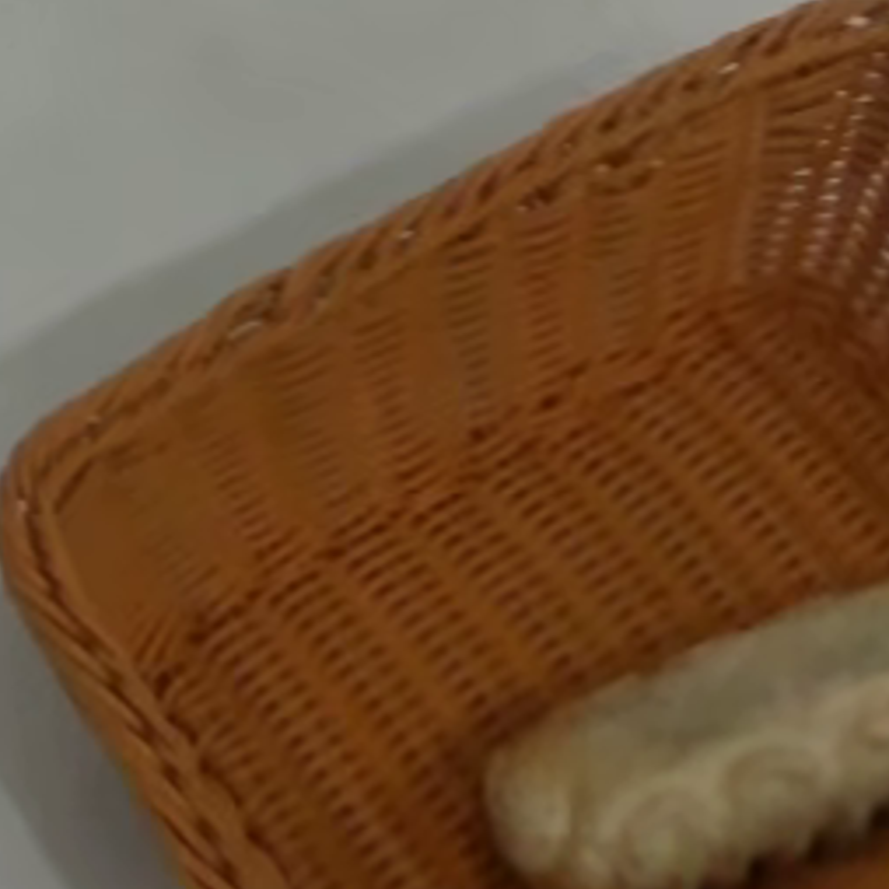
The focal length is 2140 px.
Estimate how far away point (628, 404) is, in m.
0.595
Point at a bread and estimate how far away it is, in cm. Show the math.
Location: (789, 747)
Edges: (742, 630), (829, 840)
Size in pixels = sqrt((829 - 742)**2 + (840 - 630)**2) = 227 px
Physical size ~ 5.7 cm
Depth = focal length * physical size / size in pixels = 2140 * 5.7 / 227 = 53.7 cm
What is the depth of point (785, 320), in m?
0.609
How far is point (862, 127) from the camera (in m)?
0.573
